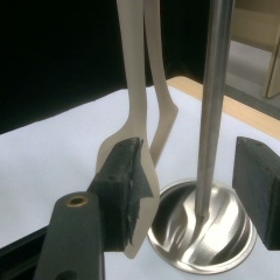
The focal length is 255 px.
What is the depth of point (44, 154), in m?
0.452
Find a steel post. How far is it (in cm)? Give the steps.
Pixel: (212, 99)
Edge pixels: (202, 107), (222, 108)
Size in the image = sqrt((222 - 202)**2 + (108 - 107)**2) = 20 px
Real size ~ 1.8 cm
Distance from the camera = focal length * real size / size in the image = 255 * 1.8 / 20 = 22.9 cm
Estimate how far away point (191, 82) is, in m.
0.697
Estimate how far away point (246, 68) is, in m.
2.273
